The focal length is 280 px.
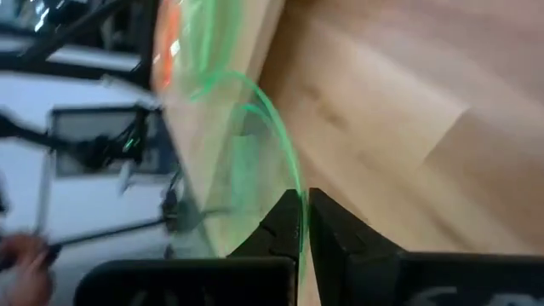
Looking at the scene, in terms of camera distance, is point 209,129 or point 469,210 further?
point 209,129

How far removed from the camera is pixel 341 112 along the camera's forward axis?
196 mm

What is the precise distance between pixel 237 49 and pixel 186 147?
0.526 feet

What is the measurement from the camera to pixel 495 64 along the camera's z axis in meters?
0.122

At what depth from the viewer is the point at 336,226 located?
7.3 cm

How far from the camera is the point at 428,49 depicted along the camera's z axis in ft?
0.477

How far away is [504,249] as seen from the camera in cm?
12.1

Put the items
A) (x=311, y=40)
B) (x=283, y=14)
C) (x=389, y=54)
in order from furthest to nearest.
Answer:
(x=283, y=14) → (x=311, y=40) → (x=389, y=54)

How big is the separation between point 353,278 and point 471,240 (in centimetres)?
11.3

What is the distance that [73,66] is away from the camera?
2.026ft

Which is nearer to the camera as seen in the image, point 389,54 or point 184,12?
point 389,54

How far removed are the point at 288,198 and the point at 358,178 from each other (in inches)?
4.16

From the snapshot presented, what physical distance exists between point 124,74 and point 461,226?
74.2cm

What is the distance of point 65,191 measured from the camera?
213.9 cm

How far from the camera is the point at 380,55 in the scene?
0.169m

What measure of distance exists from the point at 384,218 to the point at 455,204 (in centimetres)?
4.4

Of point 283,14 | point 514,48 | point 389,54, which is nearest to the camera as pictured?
point 514,48

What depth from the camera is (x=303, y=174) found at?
9.11 inches

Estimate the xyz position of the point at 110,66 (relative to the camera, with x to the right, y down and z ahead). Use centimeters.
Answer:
(-38.1, -20.5, 66.0)

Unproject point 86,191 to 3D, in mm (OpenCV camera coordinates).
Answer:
(-1464, 304, 2204)

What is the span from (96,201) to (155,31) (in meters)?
2.083

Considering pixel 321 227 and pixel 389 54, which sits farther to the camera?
pixel 389 54

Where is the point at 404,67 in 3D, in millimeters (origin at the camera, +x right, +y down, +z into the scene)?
(76, -49, 157)
